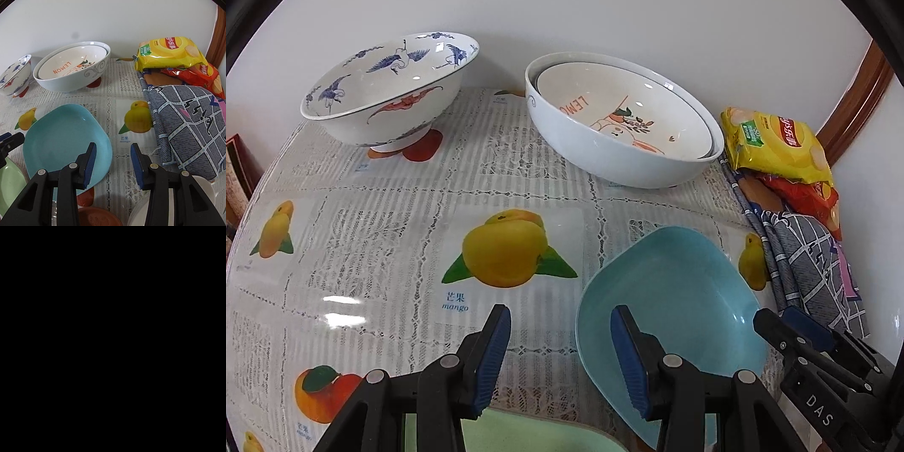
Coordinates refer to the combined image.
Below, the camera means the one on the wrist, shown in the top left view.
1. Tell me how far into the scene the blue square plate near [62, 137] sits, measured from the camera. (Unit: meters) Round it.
0.16 meters
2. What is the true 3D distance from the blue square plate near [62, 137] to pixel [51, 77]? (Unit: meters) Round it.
0.18 meters
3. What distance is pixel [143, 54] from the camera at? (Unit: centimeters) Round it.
22 centimeters
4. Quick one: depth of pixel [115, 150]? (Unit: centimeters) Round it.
16 centimeters
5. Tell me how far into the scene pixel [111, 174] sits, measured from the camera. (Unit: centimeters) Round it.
14 centimeters
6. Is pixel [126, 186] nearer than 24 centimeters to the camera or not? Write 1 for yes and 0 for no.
1
